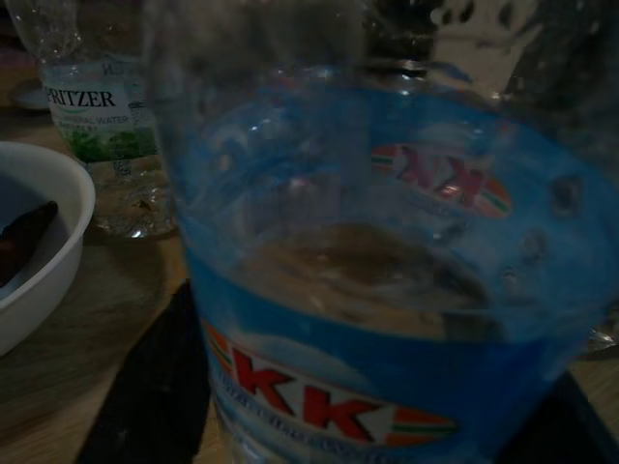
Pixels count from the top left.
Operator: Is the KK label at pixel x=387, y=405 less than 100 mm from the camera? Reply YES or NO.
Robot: YES
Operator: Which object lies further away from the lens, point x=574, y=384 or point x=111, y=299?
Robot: Point x=111, y=299, by depth.
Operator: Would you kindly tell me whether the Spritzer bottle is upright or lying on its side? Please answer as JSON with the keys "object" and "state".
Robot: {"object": "Spritzer bottle", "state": "upright"}
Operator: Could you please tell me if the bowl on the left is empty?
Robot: No, the bowl on the left has something in it.
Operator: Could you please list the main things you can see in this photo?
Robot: I can see a bottle with a blue KK label, a Spritzer mineral water bottle, and a white bowl with something dark and reddish in it, on a wooden-looking surface.
